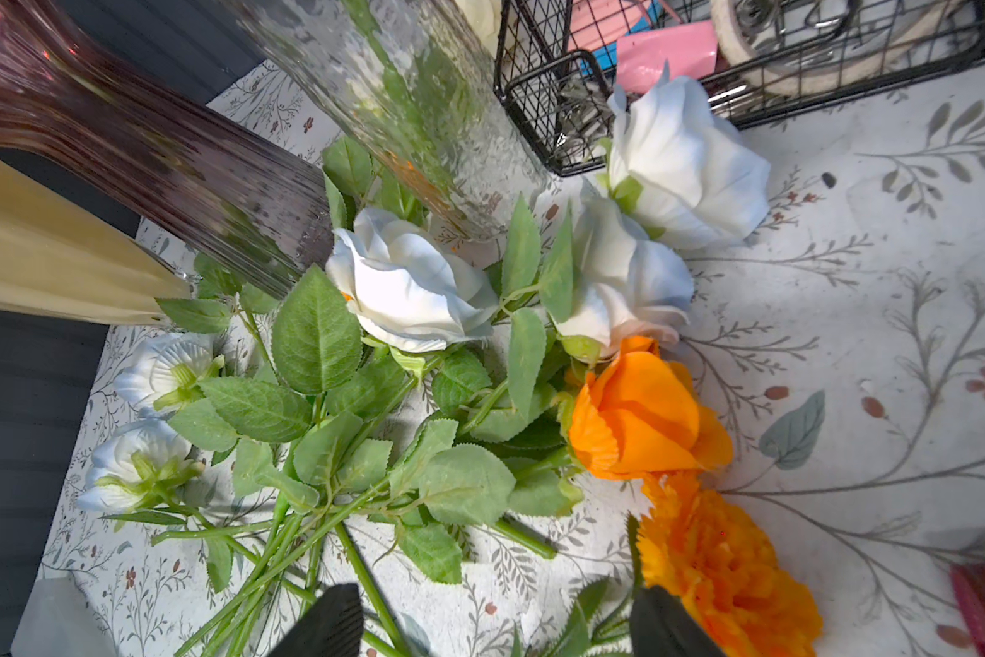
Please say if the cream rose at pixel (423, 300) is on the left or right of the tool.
left
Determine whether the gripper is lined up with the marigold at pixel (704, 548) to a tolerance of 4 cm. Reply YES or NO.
NO
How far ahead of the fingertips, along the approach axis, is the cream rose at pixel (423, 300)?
about 11.4 cm
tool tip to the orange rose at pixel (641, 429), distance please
about 8.3 cm
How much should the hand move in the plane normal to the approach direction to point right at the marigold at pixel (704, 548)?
6.7 cm to the right; 2.5 cm down
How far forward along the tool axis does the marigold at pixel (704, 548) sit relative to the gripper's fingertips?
about 3.8 cm
